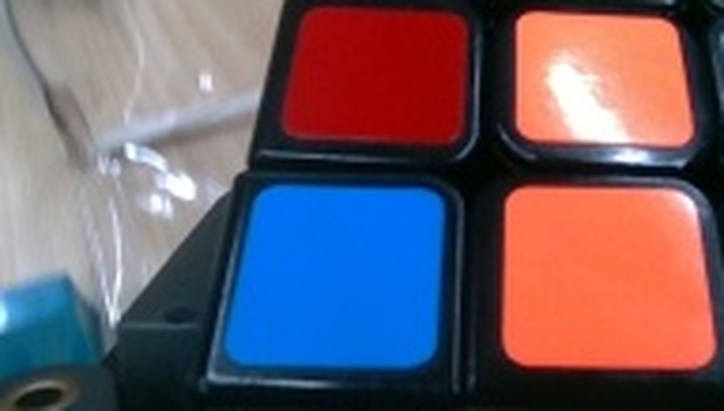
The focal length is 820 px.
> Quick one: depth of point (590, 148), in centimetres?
7.2 centimetres
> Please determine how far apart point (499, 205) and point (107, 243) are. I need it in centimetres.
26.1 centimetres
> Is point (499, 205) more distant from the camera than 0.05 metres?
yes
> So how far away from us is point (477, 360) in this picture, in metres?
0.063 metres
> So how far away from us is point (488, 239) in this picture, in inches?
2.7 inches
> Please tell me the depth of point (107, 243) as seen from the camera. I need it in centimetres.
31.0 centimetres
